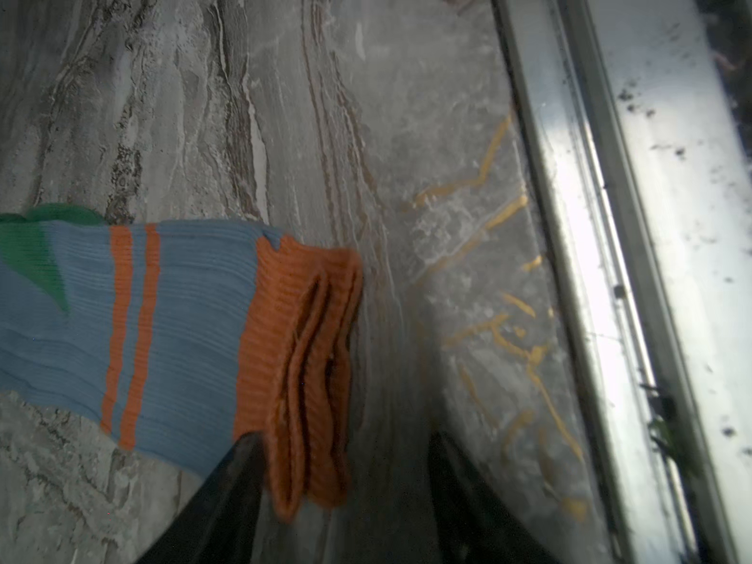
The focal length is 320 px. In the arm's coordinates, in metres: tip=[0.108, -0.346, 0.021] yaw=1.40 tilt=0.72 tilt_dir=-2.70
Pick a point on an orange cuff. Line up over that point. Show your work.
Orange cuff: pixel (295, 364)
Spot straight below the gripper: (365, 440)
Error right in the picture ≈ -0.018 m
Error up in the picture ≈ 0.023 m
Picture right, in the arm's axes = (cos(yaw), sin(yaw)) = (cos(1.40), sin(1.40)) = (0.170, 0.985)
Picture up, in the arm's axes = (-sin(yaw), cos(yaw)) = (-0.985, 0.170)
Move = error right · picture right + error up · picture up = -0.018 · (0.170, 0.985) + 0.023 · (-0.985, 0.170) = (-0.026, -0.014) m
New position = tip + move = (0.108, -0.346) + (-0.026, -0.014) = (0.082, -0.360) m
Length of the move = √((-0.026)² + (-0.014)²) = 0.030 m
Lined up before the move (within 0.02 m)? 0.030 ≥ 0.02, so no
